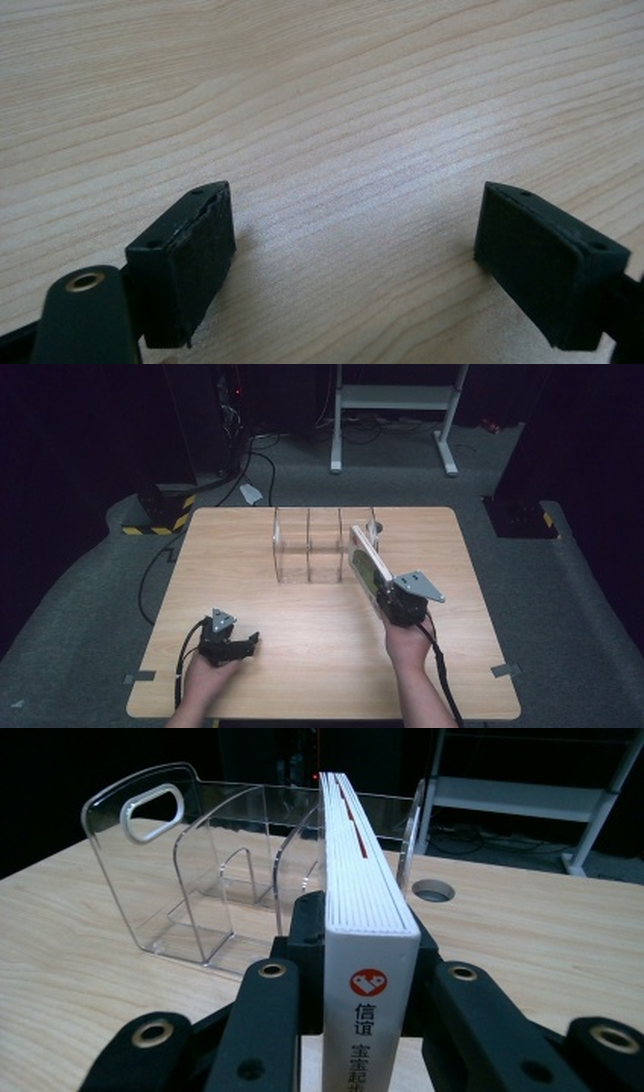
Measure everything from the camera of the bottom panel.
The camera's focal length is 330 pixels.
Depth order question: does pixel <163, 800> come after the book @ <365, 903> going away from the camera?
yes

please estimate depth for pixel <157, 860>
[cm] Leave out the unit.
32.1

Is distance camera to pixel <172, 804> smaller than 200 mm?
no

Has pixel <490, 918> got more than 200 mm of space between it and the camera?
yes

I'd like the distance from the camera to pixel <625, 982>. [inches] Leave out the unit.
11.0

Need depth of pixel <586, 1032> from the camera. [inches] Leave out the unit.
2.3

